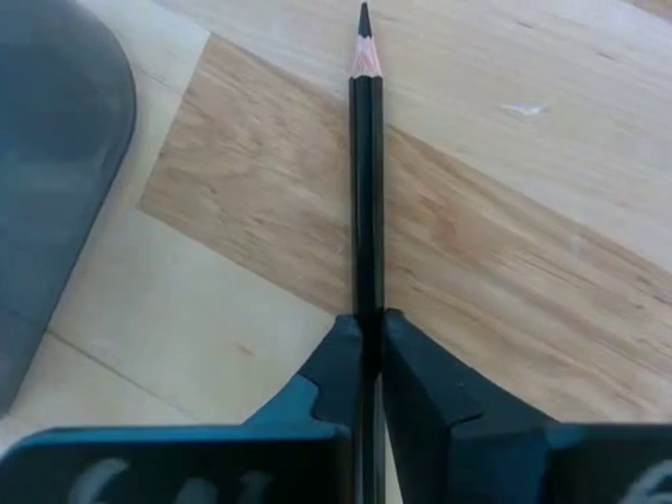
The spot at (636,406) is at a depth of 0.100 m.
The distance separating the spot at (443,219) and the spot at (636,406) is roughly 0.060 m.
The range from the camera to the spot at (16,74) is 0.094 m.
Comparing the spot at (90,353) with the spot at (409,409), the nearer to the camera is the spot at (409,409).
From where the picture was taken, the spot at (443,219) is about 0.097 m away.
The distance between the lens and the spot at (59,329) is 0.107 m.
